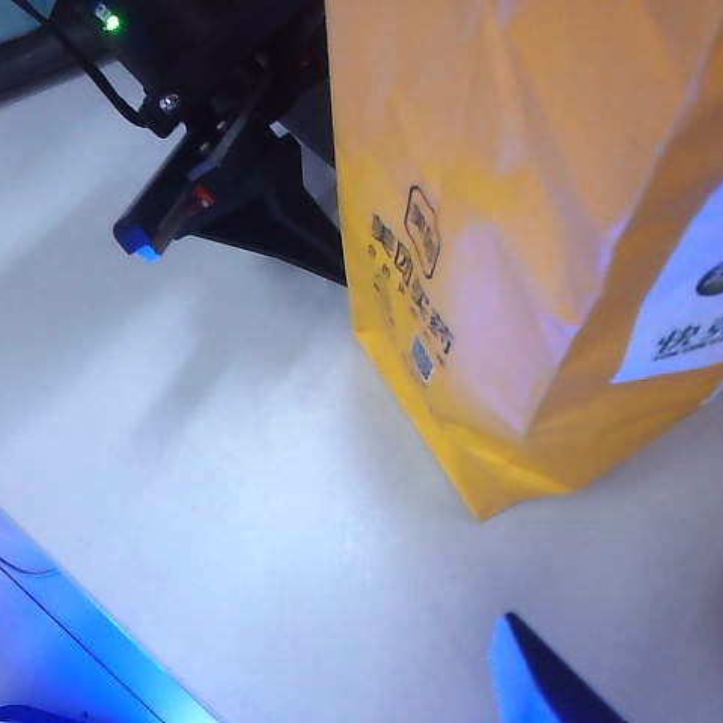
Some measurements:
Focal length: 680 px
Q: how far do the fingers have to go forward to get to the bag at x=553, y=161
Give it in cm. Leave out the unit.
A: 4.8
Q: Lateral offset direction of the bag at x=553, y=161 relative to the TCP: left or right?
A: right
